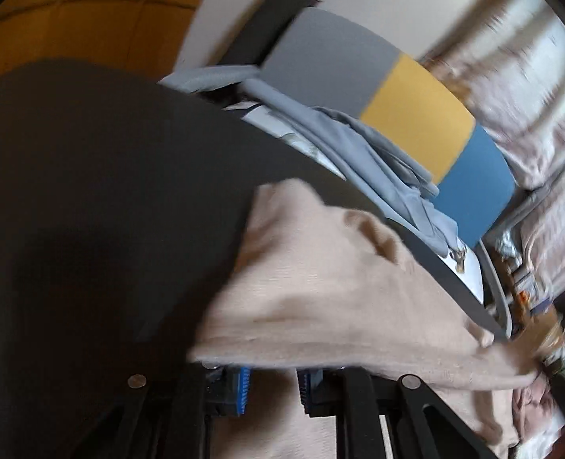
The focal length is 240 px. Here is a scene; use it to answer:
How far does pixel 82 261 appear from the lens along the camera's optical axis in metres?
0.094

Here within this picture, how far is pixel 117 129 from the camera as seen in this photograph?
180 mm

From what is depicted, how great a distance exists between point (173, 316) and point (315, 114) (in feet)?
2.208

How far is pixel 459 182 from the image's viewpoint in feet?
2.602

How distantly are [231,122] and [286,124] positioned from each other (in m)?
0.343

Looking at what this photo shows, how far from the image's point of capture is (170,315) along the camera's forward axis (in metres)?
0.104

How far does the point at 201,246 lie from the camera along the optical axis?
0.141 m

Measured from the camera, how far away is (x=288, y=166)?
0.282 metres

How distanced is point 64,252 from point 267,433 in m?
0.137

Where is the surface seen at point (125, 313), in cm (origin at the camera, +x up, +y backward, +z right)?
(-3.7, -9.2, -7.3)

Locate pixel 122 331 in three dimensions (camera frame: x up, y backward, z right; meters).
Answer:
(-0.044, -0.086, -0.072)

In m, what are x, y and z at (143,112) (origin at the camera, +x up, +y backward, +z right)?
(0.136, -0.221, -0.154)

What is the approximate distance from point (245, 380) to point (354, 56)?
91.0 cm

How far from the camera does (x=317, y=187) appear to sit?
0.283m

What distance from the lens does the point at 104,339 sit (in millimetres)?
79

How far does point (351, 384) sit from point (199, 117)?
0.303 meters

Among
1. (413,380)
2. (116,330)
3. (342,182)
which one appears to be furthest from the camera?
(342,182)

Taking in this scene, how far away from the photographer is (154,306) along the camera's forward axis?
102mm

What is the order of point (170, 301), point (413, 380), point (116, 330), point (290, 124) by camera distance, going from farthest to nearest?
point (290, 124)
point (170, 301)
point (116, 330)
point (413, 380)

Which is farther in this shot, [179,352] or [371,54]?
[371,54]

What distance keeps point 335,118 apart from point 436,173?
0.444 metres

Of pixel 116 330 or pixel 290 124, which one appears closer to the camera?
pixel 116 330
